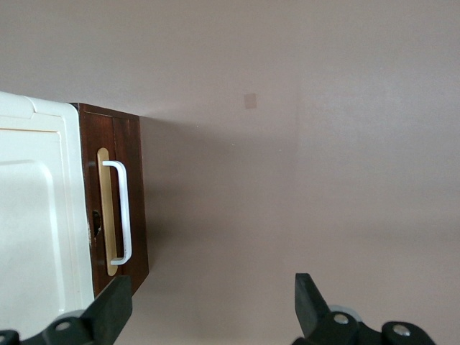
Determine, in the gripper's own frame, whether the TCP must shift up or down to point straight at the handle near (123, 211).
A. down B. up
A
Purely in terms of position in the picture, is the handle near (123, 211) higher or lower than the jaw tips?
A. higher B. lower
A
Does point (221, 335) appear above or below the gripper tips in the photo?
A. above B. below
B
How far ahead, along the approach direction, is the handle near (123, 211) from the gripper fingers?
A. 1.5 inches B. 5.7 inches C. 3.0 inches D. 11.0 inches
D
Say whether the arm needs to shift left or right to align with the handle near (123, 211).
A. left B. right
A
